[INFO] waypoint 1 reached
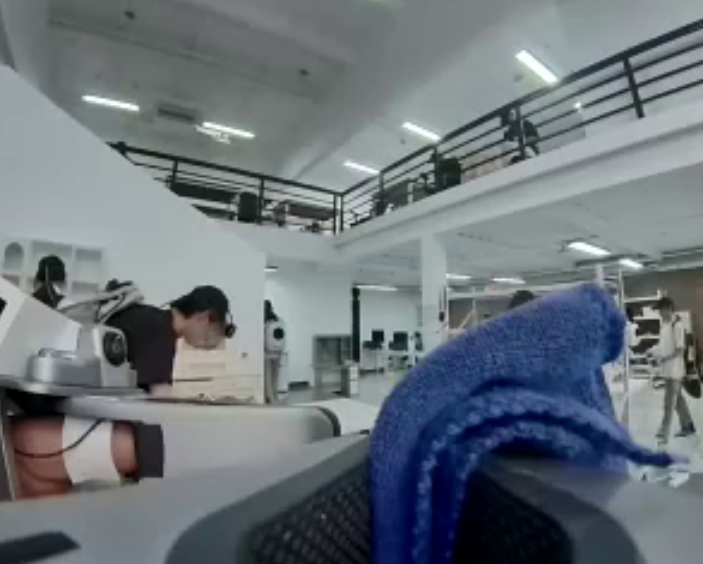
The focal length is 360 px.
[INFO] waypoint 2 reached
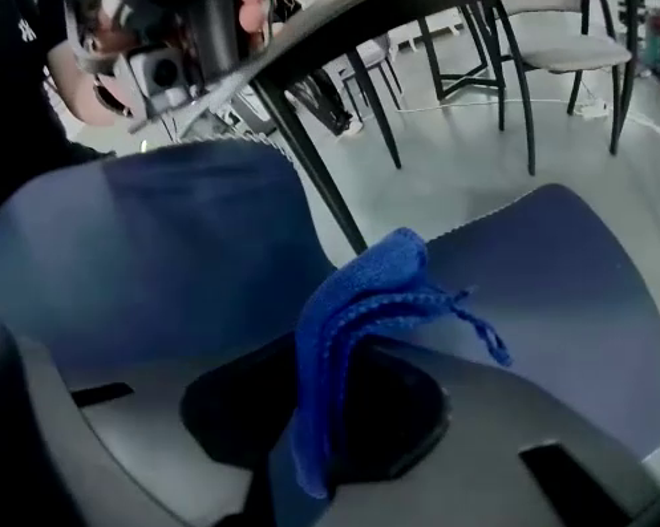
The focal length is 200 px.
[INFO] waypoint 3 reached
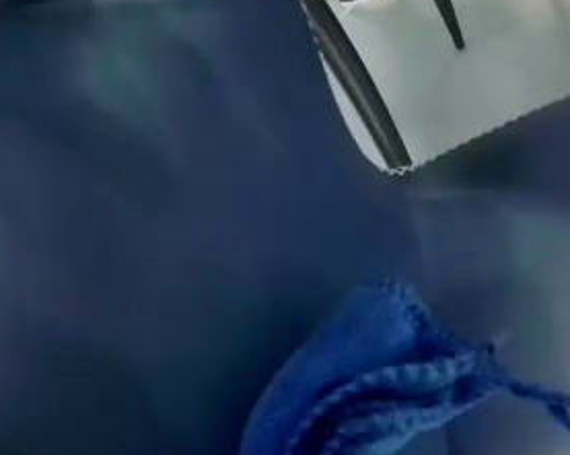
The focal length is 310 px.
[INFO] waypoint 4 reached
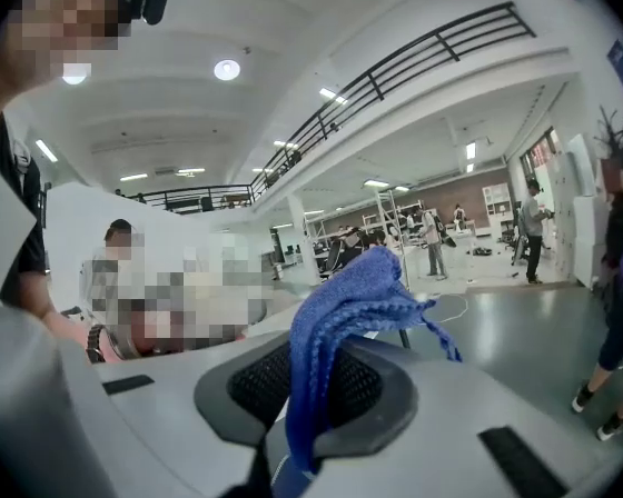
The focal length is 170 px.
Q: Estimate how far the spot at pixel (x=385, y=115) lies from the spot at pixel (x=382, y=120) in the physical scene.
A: 0.3 feet
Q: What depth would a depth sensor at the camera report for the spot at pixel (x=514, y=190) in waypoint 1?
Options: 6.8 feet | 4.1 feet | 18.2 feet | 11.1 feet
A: 11.1 feet
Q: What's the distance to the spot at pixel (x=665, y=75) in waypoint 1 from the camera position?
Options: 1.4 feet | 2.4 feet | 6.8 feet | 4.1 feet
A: 6.8 feet
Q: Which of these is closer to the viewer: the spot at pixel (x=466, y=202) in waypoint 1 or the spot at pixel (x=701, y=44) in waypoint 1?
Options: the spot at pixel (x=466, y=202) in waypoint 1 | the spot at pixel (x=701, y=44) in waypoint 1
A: the spot at pixel (x=701, y=44) in waypoint 1
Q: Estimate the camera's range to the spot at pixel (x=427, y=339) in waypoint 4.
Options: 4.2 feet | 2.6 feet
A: 4.2 feet
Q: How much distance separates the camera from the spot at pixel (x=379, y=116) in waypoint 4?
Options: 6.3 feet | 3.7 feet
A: 6.3 feet
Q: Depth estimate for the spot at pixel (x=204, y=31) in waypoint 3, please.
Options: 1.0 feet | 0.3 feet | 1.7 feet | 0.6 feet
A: 0.6 feet
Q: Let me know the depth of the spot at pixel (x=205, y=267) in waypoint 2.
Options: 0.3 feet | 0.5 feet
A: 0.5 feet
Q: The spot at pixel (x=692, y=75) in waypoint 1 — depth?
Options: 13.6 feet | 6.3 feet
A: 6.3 feet
